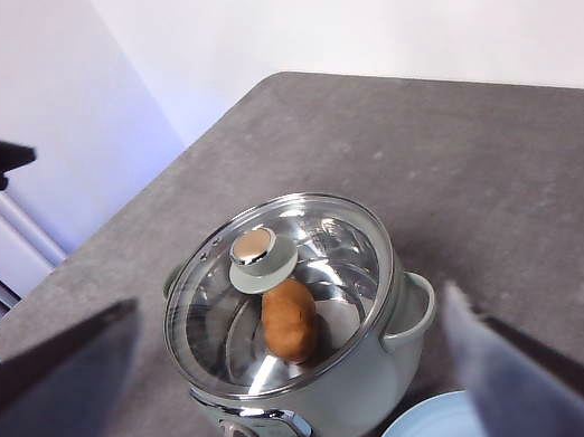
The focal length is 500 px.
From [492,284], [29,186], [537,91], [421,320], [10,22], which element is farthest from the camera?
[29,186]

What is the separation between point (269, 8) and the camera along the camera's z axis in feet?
3.388

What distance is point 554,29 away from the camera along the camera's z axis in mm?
696

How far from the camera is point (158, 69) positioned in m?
1.518

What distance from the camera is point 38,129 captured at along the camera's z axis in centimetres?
145.1

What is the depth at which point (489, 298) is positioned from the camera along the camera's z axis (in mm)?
549

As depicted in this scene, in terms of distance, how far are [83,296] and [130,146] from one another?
36.56 inches

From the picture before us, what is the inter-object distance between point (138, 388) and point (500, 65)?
710mm

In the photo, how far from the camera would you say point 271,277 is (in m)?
0.456

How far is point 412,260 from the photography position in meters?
0.625

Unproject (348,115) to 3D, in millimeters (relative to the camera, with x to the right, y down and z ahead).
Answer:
(103, -187, 911)

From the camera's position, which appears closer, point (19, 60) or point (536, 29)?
point (536, 29)

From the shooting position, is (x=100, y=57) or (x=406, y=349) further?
(x=100, y=57)

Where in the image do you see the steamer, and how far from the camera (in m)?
(299,325), 0.494 m

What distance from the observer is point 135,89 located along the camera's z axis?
63.53 inches

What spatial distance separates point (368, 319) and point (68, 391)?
35.5 centimetres

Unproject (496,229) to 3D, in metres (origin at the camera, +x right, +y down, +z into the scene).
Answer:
(0.247, 0.013, 0.609)

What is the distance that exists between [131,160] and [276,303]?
4.272 ft
